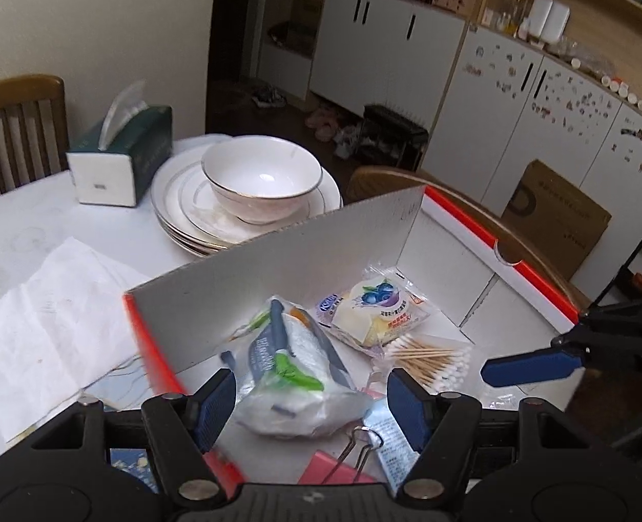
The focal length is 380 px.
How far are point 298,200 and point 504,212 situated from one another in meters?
1.52

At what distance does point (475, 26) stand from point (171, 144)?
5.460ft

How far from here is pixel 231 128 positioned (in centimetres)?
220.0

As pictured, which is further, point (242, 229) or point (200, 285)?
point (242, 229)

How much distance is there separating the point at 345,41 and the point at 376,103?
45.7cm

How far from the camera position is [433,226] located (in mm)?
351

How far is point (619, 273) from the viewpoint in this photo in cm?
132.6

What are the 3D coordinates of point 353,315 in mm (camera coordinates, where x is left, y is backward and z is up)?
(-26, -305, -43)

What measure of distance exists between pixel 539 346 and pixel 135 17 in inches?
46.61

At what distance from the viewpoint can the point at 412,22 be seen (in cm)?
170.1

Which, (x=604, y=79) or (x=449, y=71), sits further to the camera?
(x=449, y=71)

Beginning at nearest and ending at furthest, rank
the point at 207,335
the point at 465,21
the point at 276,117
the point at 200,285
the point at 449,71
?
the point at 200,285, the point at 207,335, the point at 465,21, the point at 449,71, the point at 276,117

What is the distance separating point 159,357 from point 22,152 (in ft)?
3.44

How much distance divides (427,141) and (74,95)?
1.65m

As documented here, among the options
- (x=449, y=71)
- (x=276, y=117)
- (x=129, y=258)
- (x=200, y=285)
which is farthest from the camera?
(x=276, y=117)

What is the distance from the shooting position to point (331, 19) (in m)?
2.06

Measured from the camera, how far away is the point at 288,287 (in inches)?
11.86

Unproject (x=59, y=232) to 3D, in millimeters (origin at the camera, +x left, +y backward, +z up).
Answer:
(293, -359, 36)

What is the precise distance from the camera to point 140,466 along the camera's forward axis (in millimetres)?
214

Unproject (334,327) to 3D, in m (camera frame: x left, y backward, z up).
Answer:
(-0.012, -0.315, -0.055)

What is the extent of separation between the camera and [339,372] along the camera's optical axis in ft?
0.78

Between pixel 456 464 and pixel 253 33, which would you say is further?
pixel 253 33

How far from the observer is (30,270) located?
1.024ft
